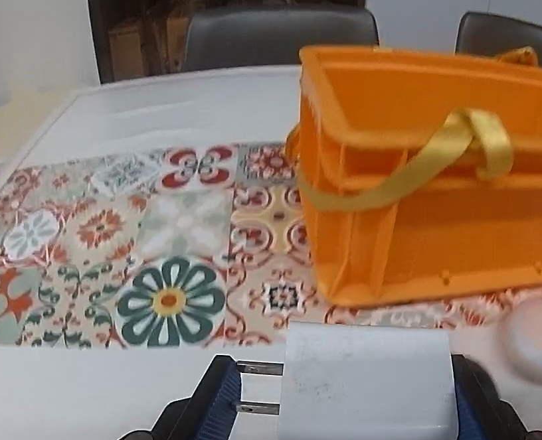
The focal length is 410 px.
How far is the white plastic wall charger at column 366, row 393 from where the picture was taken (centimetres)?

The depth is 9.2 centimetres.

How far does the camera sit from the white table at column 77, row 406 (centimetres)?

24.7 centimetres or so.

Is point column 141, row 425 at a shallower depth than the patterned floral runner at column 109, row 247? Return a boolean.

True

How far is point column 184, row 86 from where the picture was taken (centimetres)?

Approximately 69.3 centimetres.

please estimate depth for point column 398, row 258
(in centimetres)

28.4 centimetres or so.

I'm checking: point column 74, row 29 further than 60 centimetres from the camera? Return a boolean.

True

